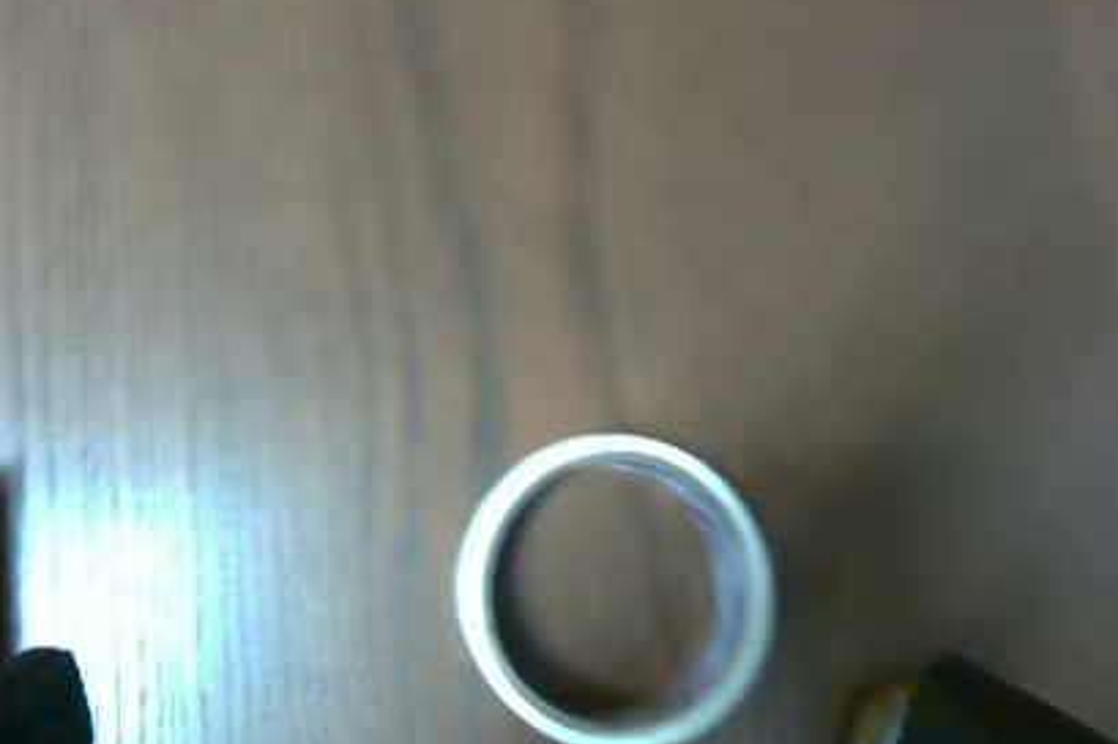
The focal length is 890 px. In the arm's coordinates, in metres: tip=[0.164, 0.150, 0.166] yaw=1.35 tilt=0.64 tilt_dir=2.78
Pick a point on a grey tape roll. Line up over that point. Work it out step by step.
Grey tape roll: at (635, 731)
Going straight down, the gripper lands at: (418, 601)
Offset right in the picture: about 0.066 m
Offset up in the picture: about -0.037 m
Picture right, in the arm's axes = (cos(yaw), sin(yaw)) = (cos(1.35), sin(1.35)) = (0.219, 0.976)
Picture up, in the arm's axes = (-sin(yaw), cos(yaw)) = (-0.976, 0.219)
Move = offset right * picture right + offset up * picture up = 0.066 * (0.219, 0.976) + (-0.037) * (-0.976, 0.219) = (0.051, 0.056) m
Target = tip + move = (0.164, 0.150) + (0.051, 0.056) = (0.215, 0.206) m
Length of the move = sqrt(0.051^2 + 0.056^2) = 0.076 m
Lined up before moving (within 0.02 m)? 0.076 >= 0.02, so no
